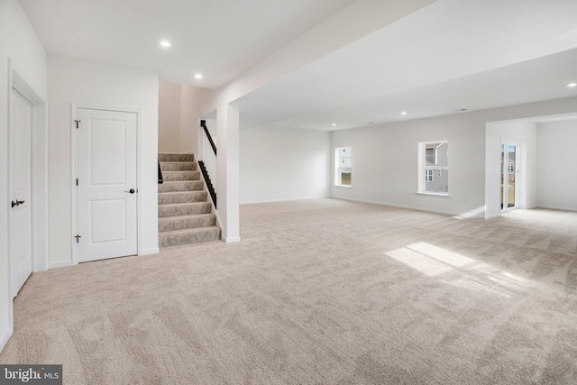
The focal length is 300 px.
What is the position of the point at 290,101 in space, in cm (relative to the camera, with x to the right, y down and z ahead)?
(4, -151, 495)

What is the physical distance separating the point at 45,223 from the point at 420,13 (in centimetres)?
456

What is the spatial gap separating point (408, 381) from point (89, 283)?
3.27 metres

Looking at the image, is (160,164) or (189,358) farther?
(160,164)

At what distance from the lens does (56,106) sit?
3.75 metres

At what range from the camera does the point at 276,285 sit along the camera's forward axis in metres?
3.21

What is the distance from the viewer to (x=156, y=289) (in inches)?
122

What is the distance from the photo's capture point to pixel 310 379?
177 cm

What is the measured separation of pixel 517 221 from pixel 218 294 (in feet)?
23.6

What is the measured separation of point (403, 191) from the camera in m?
9.16

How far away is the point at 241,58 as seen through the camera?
152 inches

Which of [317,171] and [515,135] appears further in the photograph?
[317,171]

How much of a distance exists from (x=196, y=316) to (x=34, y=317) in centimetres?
134

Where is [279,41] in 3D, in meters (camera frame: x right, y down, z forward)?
(-0.10, -1.71, 3.38)

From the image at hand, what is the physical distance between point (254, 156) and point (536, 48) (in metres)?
8.01

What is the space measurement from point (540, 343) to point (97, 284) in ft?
13.2

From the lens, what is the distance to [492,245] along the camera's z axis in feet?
15.8

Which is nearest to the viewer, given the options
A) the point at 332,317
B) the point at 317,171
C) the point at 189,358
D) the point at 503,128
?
the point at 189,358

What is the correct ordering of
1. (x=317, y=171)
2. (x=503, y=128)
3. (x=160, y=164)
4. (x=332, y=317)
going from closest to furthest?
(x=332, y=317) < (x=160, y=164) < (x=503, y=128) < (x=317, y=171)

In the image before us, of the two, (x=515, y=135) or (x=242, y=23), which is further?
(x=515, y=135)

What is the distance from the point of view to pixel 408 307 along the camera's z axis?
2693 millimetres

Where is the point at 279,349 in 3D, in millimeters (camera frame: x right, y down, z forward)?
(-60, 1090, 2070)

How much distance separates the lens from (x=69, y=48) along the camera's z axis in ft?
11.6
